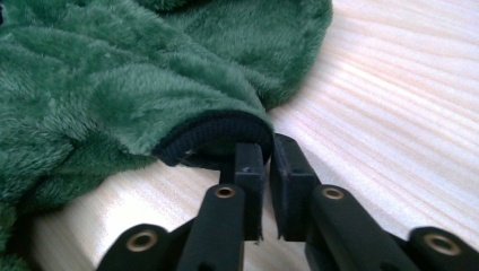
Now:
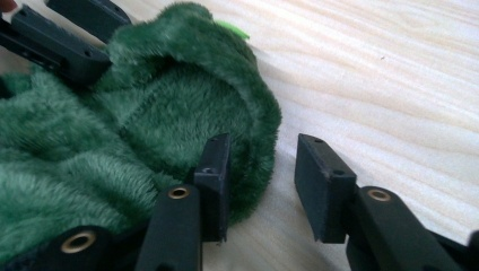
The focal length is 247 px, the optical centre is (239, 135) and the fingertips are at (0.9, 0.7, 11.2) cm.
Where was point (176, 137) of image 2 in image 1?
[227, 41]
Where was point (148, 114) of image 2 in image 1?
[202, 28]
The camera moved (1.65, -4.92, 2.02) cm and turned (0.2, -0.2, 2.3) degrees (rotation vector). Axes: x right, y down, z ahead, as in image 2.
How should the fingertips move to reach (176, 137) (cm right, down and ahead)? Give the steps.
Match in image 1: (227, 41)
Lens distortion: small
Without the rotation = (227, 41) rotated by (-0.2, 0.2, -2.3) degrees = (224, 43)
Disparity in y = 43 - 137 = -94 px
Pixels from centre = 43 - 135 = -92 px
Depth = (focal length * move down - pixels from centre * move ahead) / disparity = (247 * (-4.92) - (-92) * 2.02) / (-94) = (-1215.24 - (-185.84)) / (-94) = -1029.4 / (-94) = 11.0 cm
Right of the camera = (x - centre x) * depth / focal length = (176 - 239) * 11.0 / 247 = -2.8 cm
Down from the camera = (y - centre y) * depth / focal length = (137 - 135) * 11.0 / 247 = 0.1 cm
From the fingertips = (right, down, depth) - fingertips = (-2.8, 0.1, 11.0) - (0.9, 0.7, 11.2) = (-3.7, -0.6, -0.2) cm
Is that point where the fingertips would close? maybe
